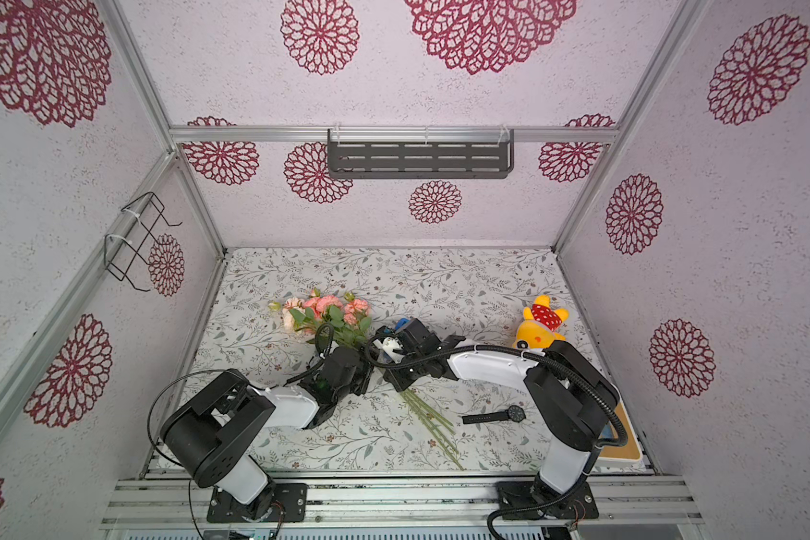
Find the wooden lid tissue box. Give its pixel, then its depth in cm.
(628, 454), 76.2 cm
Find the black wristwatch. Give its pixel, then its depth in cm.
(515, 413), 87.2 cm
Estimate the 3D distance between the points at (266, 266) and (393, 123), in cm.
60.2
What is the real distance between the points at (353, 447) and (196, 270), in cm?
74.4
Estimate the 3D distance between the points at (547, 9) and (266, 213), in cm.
89.5
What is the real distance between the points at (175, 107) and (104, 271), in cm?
47.1
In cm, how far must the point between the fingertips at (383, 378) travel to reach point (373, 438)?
14.3
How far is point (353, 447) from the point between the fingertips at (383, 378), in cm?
17.7
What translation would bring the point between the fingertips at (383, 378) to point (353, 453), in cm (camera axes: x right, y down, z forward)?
-7.3, 14.9, -8.9
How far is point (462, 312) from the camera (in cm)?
107.3
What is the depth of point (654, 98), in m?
0.859
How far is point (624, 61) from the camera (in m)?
0.836
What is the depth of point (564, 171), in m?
1.065
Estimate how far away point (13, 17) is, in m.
0.554
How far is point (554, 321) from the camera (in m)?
0.991
